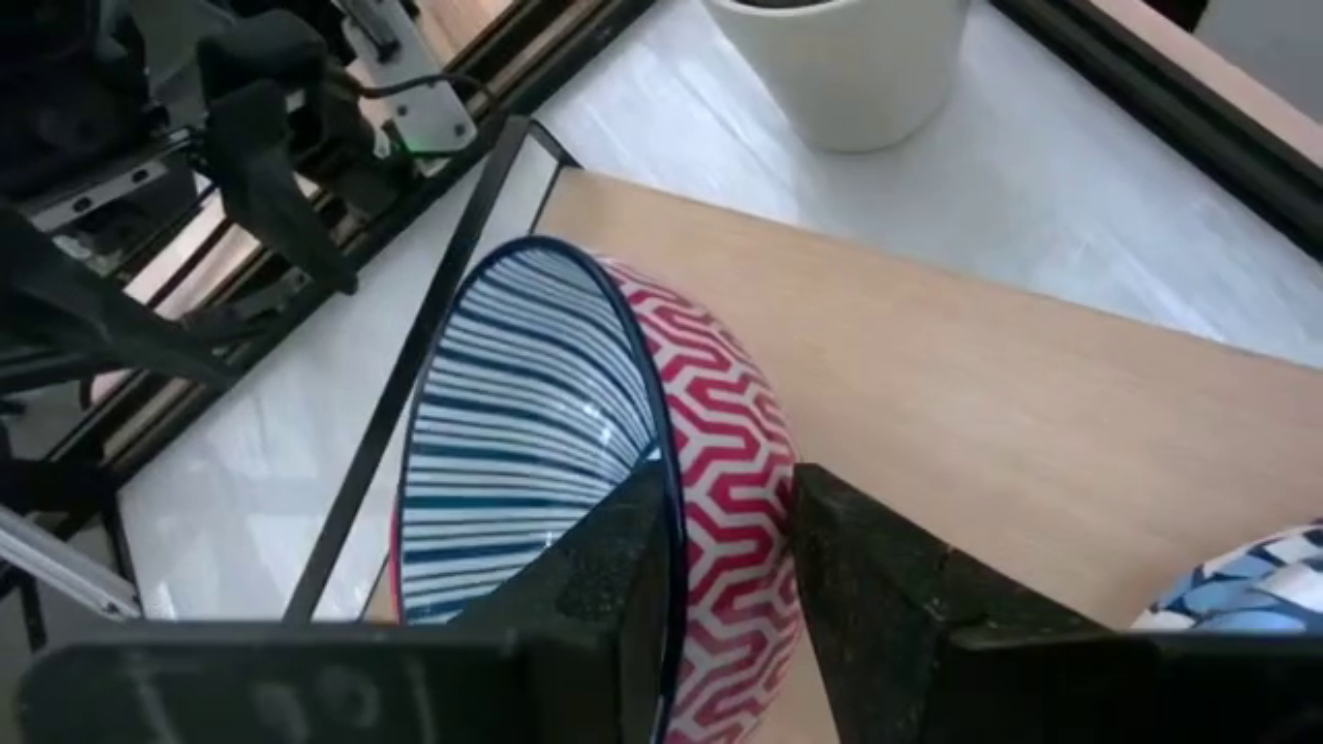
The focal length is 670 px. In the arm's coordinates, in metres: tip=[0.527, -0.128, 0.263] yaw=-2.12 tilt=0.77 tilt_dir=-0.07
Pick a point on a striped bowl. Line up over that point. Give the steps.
Striped bowl: pixel (664, 404)
Spot straight below the gripper: (725, 488)
Error right in the image ≈ -0.004 m
Error up in the image ≈ 0.010 m
Image right, in the arm's axes = (cos(yaw), sin(yaw)) = (cos(-2.12), sin(-2.12)) = (-0.522, -0.853)
Image up, in the arm's axes = (-sin(yaw), cos(yaw)) = (0.853, -0.522)
Move = error right × image right + error up × image up = -0.004 × (-0.522, -0.853) + 0.010 × (0.853, -0.522) = (0.011, -0.002) m
Target = tip + move = (0.527, -0.128) + (0.011, -0.002) = (0.538, -0.130) m
Distance to move = √(0.011² + (-0.002)²) = 0.011 m
Lined up to begin with (within 0.02 m)? 0.011 < 0.02, so yes
